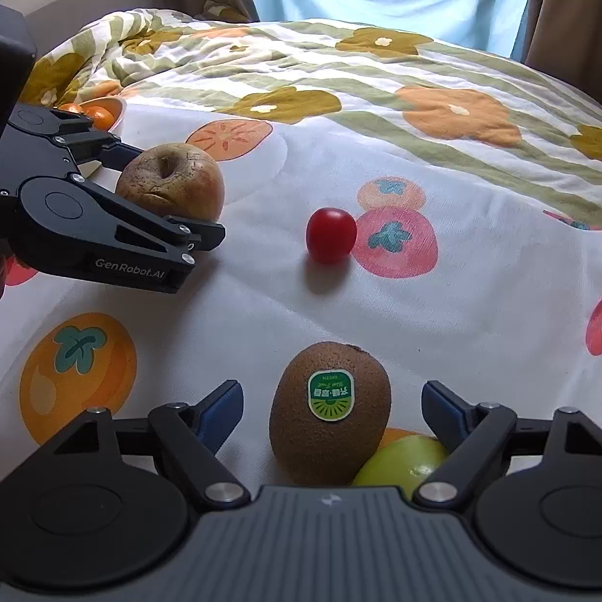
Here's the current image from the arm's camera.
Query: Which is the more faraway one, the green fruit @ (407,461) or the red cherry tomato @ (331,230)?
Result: The red cherry tomato.
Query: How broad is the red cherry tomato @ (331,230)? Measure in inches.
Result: 1.2 inches.
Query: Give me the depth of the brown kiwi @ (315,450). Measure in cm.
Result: 13.1 centimeters.
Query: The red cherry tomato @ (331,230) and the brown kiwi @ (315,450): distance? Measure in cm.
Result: 12.5 centimeters.
